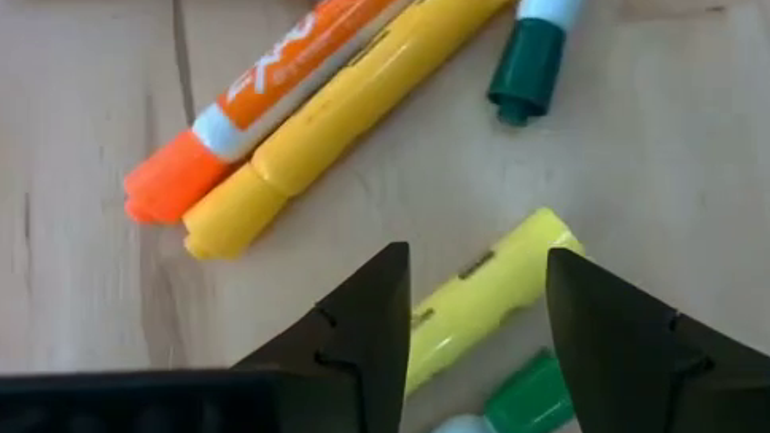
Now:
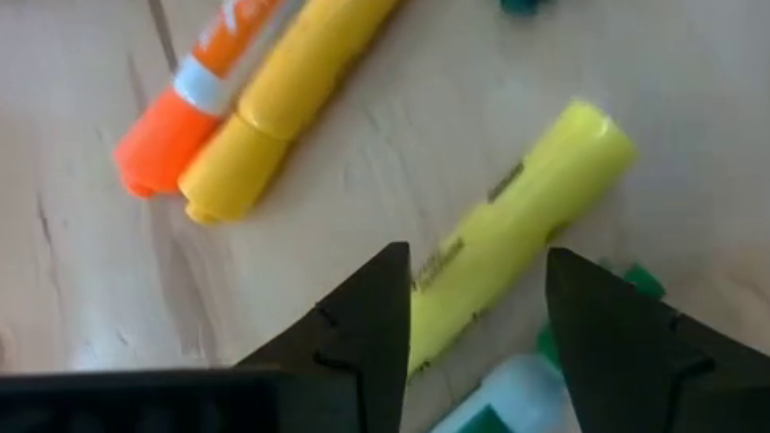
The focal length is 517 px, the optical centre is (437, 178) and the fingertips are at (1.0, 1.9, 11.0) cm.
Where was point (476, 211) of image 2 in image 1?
[448, 284]
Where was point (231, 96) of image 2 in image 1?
[247, 147]
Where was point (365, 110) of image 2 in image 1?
[362, 180]
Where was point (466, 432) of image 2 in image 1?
out of view
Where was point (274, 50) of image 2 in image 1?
[295, 114]
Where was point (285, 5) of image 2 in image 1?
[311, 76]
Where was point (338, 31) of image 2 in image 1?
[355, 108]
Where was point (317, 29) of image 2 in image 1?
[337, 104]
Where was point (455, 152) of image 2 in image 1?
[436, 229]
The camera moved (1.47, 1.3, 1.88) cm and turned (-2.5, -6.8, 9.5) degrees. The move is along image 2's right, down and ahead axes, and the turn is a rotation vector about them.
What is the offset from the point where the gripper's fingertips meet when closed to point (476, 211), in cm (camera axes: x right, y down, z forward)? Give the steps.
Same point in image 1: (448, 284)
Lens distortion: small
With the camera's turn undone = (448, 284) rotated by (2.5, 6.8, -9.5) degrees = (525, 253)
Disparity in x = 525 - 476 = 49 px
Pixels from centre = 525 - 437 = 88 px
Depth = (focal length * move right - pixels from centre * move ahead) / disparity = (517 * 1.47 - 88 * 1.88) / 49 = (759.99 - 165.44) / 49 = 594.55 / 49 = 12.1 cm
Right of the camera = (x - centre x) * depth / focal length = (476 - 437) * 12.1 / 517 = 0.9 cm
Down from the camera = (y - centre y) * depth / focal length = (211 - 178) * 12.1 / 517 = 0.8 cm
From the fingertips = (right, down, depth) - fingertips = (0.9, 0.8, 12.1) - (1.0, 1.9, 11.0) = (-0.1, -1.1, 1.1) cm
Between the fingers? maybe
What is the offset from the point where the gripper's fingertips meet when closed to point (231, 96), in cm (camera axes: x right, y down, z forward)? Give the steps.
Same point in image 1: (247, 147)
Lens distortion: small
With the camera's turn undone = (247, 147) rotated by (2.5, 6.8, -9.5) degrees = (309, 152)
Disparity in x = 309 - 231 = 78 px
Pixels from centre = 309 - 437 = -128 px
Depth = (focal length * move right - pixels from centre * move ahead) / disparity = (517 * 1.47 - (-128) * 1.88) / 78 = (759.99 - (-240.64)) / 78 = 1000.63 / 78 = 12.8 cm
Right of the camera = (x - centre x) * depth / focal length = (231 - 437) * 12.8 / 517 = -5.1 cm
Down from the camera = (y - centre y) * depth / focal length = (96 - 178) * 12.8 / 517 = -2.0 cm
From the fingertips = (right, down, depth) - fingertips = (-5.1, -2.0, 12.8) - (1.0, 1.9, 11.0) = (-6.1, -3.9, 1.8) cm
Between the fingers? no
